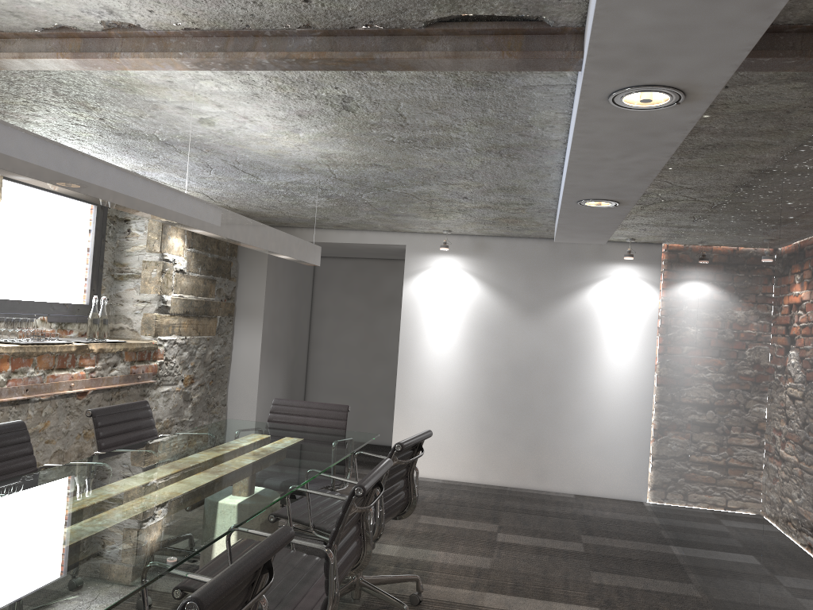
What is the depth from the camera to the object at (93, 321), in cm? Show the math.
Edge pixels: (95, 295), (91, 341)
Real size across the line of sight ≈ 30.0 cm
Apparent size = √((95 − 91)² + (341 − 295)²) = 46 px
Focal length ≈ 700 px
Distance from the camera = focal length × real size / apparent size = 700 × 30.0 / 46 = 456.5 cm
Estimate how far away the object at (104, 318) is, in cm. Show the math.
Edge pixels: (104, 296), (103, 341)
Real size across the line of sight ≈ 30.0 cm
Apparent size = √((104 − 103)² + (341 − 296)²) = 45 px
Distance from the camera = focal length × real size / apparent size = 700 × 30.0 / 45 = 466.7 cm
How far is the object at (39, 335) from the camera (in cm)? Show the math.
Edge pixels: (23, 339), (59, 339)
Real size across the line of sight ≈ 21.3 cm
Apparent size = 59 − 23 = 36 px
Distance from the camera = focal length × real size / apparent size = 700 × 21.3 / 36 = 414.2 cm
